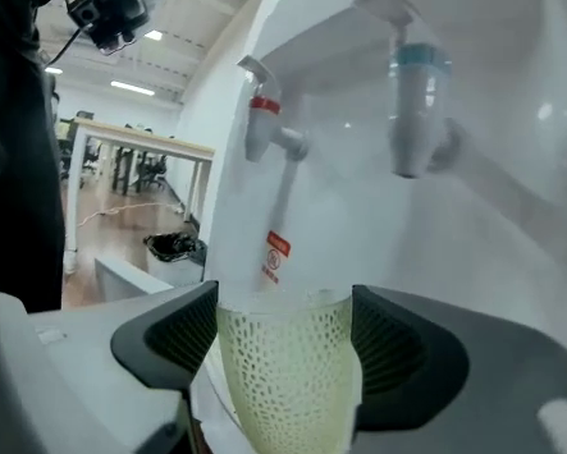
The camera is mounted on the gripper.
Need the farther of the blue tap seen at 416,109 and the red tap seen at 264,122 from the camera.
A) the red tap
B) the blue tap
A
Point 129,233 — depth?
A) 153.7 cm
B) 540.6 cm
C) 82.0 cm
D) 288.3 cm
A
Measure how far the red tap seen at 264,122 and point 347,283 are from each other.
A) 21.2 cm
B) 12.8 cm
B
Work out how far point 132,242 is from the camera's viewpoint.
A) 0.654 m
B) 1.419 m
B
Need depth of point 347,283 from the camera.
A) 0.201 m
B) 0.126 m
B
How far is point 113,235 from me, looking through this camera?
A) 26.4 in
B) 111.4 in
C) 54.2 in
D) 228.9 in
C
